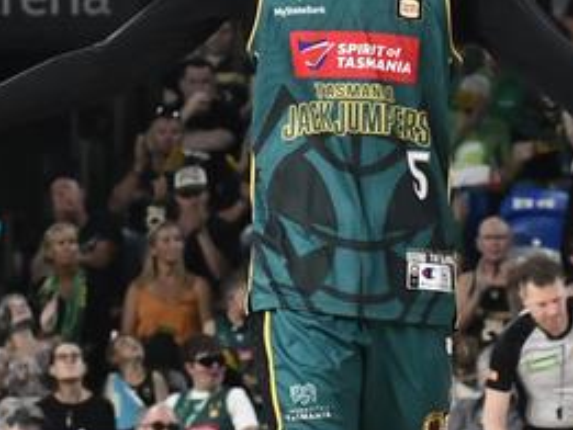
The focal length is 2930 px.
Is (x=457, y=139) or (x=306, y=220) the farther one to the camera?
(x=457, y=139)

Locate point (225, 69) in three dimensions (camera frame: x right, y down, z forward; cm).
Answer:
(-47, -111, 2226)

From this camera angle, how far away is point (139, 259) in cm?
2052

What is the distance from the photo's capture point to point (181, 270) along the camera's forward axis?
63.9ft

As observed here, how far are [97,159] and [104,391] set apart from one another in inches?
187

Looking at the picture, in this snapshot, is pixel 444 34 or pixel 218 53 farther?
pixel 218 53

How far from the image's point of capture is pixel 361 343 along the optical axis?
673 cm

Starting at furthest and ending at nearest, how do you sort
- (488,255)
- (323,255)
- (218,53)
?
(218,53) → (488,255) → (323,255)

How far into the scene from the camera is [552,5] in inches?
871

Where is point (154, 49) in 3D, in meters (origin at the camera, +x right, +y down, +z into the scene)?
(-0.31, -0.39, 6.90)

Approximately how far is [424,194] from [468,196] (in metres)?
13.2

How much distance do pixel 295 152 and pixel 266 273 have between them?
288 mm

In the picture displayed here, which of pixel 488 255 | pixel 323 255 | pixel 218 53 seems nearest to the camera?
pixel 323 255

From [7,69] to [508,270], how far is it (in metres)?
8.96

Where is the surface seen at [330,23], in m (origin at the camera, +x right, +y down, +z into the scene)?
(0.10, -0.44, 6.79)

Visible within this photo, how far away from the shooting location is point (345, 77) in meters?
6.76

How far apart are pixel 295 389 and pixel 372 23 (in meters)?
0.87

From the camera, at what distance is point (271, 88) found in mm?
6863

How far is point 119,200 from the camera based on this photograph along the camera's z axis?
69.8 ft

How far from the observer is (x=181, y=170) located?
20.5m

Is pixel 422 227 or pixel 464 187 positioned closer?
pixel 422 227

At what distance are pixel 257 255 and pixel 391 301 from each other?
34 centimetres

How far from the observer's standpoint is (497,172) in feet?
66.4
